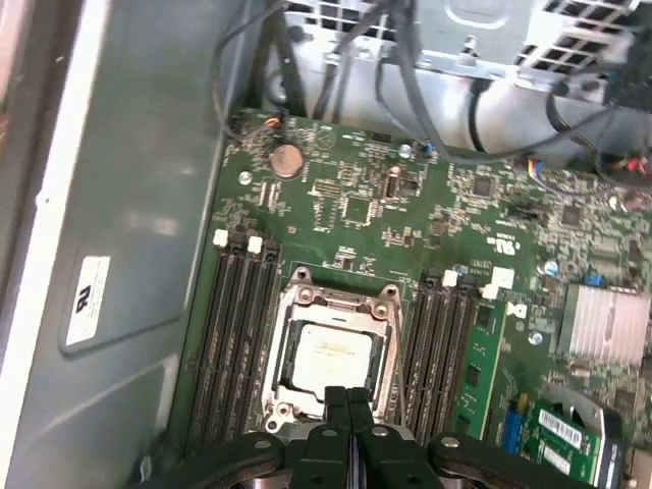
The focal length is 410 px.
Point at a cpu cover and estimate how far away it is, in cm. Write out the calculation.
Position in the image: (342, 299)
Edge pixels: (271, 346), (393, 367)
Apparent size = sqrt((393 - 271)**2 + (367 - 346)**2) = 124 px
True size ~ 7.5 cm
Depth = focal length * true size / apparent size = 410 * 7.5 / 124 = 24.8 cm
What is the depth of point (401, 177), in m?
0.251
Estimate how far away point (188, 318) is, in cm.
25.1
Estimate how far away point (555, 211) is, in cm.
25.0
